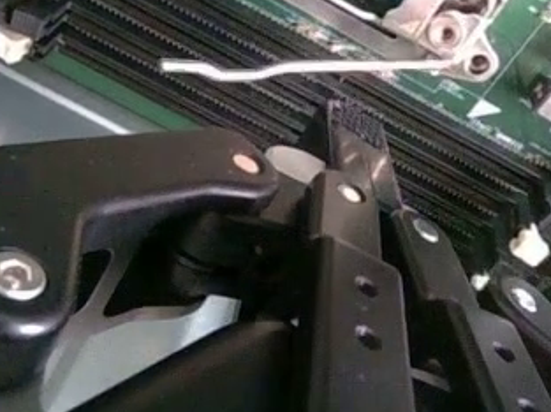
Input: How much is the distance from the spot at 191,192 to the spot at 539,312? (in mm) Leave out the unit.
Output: 62
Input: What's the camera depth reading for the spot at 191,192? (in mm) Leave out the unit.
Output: 103
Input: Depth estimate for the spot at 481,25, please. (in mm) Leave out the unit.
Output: 158
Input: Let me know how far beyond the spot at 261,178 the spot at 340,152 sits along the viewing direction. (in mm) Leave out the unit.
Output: 25
